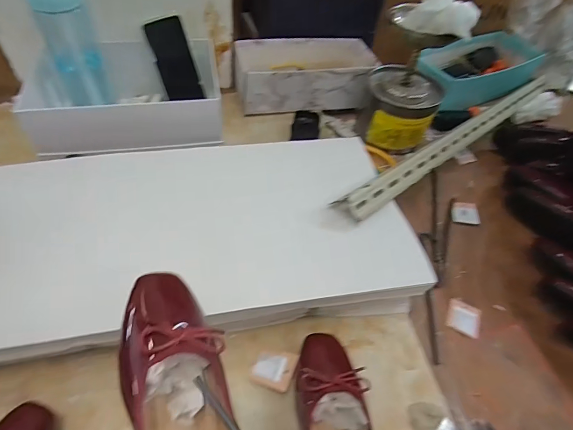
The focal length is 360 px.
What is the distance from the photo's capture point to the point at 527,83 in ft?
2.88

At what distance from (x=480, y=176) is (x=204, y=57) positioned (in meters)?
0.57

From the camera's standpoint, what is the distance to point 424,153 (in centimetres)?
57.0

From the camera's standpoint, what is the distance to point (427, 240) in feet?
1.95

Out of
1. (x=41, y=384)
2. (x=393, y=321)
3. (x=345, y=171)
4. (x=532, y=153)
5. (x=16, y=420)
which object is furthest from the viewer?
(x=532, y=153)

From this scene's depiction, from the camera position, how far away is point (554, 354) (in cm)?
52.0

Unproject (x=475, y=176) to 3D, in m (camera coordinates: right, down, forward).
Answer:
(0.360, -0.073, 0.719)

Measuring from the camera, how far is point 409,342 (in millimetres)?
472

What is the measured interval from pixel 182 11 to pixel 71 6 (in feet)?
0.57

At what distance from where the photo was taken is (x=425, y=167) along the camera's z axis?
0.56m

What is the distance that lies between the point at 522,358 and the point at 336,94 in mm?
514

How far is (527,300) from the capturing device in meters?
0.56

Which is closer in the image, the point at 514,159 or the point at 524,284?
the point at 524,284

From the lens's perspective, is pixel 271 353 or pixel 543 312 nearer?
pixel 271 353

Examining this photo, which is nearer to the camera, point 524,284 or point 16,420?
point 16,420

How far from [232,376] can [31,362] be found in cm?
24.2

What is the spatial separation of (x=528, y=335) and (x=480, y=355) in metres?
0.08

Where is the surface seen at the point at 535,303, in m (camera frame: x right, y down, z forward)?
(0.364, 0.130, 0.557)

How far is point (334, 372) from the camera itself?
1.317 feet

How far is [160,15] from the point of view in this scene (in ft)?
1.99

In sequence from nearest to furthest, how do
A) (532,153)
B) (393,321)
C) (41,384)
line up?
1. (41,384)
2. (393,321)
3. (532,153)

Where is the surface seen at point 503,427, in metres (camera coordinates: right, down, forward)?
(0.253, 0.249, 0.442)

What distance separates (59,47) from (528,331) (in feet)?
2.73
